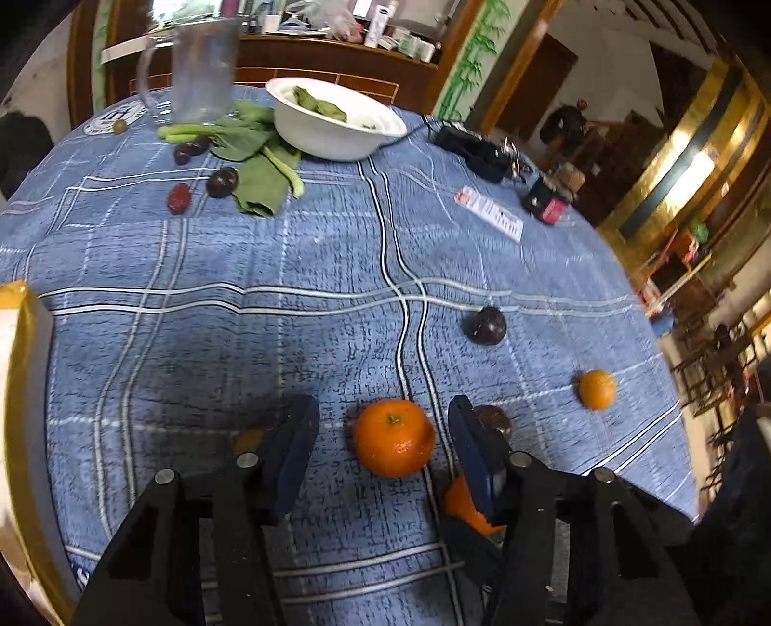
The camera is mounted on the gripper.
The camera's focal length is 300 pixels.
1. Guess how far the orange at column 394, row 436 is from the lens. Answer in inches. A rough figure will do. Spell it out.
four inches
